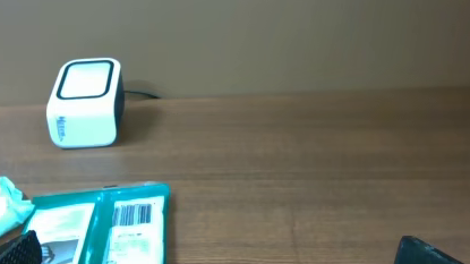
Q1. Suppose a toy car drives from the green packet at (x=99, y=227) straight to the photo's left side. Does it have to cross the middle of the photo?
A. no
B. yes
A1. A.

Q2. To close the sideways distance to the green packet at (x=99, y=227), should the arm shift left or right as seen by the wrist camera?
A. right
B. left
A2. B.

